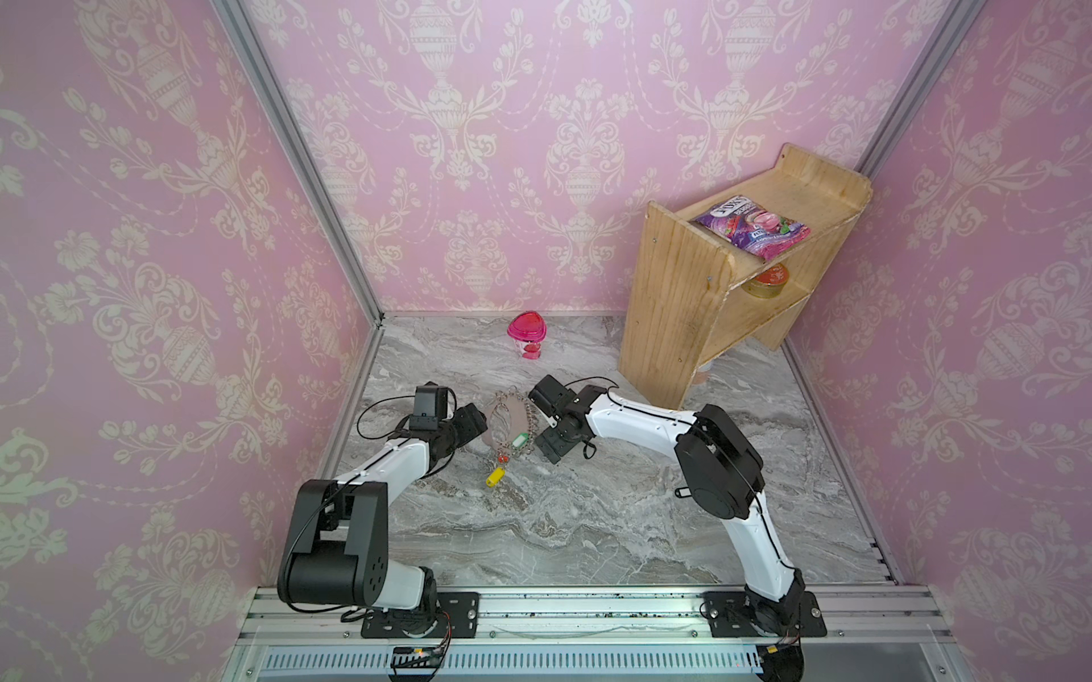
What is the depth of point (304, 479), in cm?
92.8
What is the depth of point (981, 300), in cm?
68.6
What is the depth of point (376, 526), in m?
0.458
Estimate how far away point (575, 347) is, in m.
1.162
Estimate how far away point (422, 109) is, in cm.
85.3
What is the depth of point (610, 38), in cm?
75.7
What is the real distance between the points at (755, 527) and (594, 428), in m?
0.265
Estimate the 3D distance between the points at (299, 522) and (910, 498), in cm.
102.9
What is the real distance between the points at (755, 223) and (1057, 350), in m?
0.438
